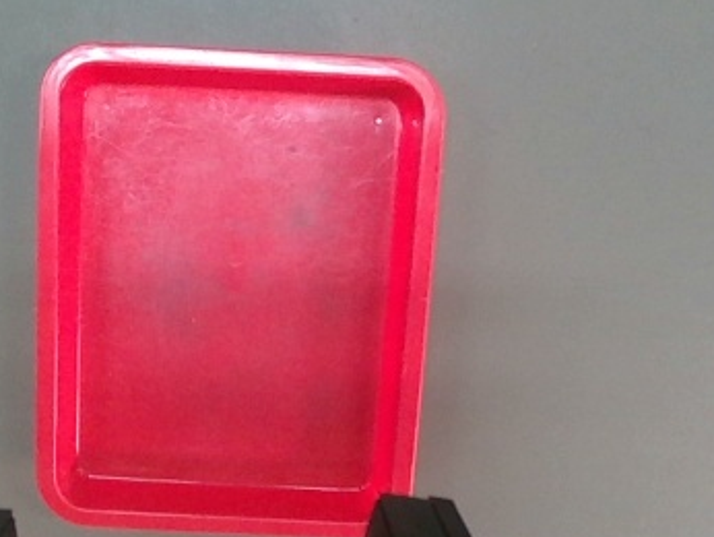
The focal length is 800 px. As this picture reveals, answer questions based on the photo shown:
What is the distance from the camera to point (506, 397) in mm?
599

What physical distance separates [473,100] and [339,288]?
0.16 m

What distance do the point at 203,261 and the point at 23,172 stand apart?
140 millimetres

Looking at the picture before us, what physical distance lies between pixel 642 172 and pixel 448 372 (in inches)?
7.63

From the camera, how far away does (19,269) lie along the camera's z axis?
1.769 feet

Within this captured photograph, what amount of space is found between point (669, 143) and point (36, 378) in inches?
18.39

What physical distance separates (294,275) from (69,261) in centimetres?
15.7

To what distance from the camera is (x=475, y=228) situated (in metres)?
0.58

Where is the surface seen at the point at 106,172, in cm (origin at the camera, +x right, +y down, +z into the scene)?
(-17.3, -6.7, 53.6)

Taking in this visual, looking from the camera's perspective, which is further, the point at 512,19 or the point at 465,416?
the point at 465,416

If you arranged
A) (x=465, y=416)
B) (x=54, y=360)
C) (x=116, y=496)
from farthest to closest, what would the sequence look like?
1. (x=465, y=416)
2. (x=116, y=496)
3. (x=54, y=360)

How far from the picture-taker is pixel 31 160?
52.9 centimetres

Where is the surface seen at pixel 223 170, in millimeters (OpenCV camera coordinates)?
(-92, -68, 546)

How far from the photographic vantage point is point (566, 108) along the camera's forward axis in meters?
0.57

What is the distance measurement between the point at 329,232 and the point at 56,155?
19.2 centimetres

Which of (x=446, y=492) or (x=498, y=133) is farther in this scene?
(x=446, y=492)

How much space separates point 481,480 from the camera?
0.61 metres

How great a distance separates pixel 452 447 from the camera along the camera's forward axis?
0.60 m

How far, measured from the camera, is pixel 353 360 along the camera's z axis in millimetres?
578

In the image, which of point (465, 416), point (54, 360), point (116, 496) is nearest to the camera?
point (54, 360)

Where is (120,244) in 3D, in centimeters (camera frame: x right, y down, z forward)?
(-16.5, -1.7, 54.5)

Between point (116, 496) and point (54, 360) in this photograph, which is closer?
point (54, 360)

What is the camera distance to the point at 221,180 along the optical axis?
54.7 cm
